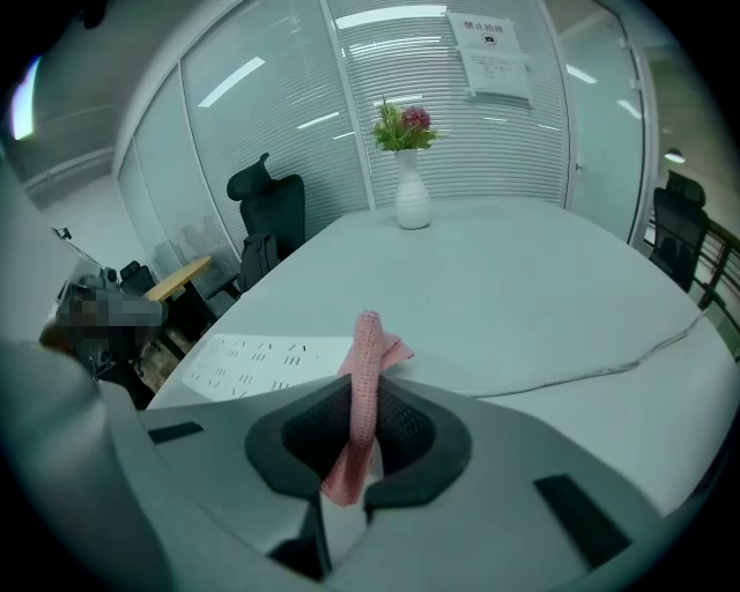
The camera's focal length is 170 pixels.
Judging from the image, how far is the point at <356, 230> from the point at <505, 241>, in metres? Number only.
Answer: 0.431
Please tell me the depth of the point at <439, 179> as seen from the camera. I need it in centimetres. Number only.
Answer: 71.2
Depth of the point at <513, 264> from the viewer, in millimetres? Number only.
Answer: 236
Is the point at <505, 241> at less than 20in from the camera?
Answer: Yes.
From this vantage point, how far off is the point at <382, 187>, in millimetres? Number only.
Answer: 803
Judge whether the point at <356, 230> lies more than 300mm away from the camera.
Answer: Yes.
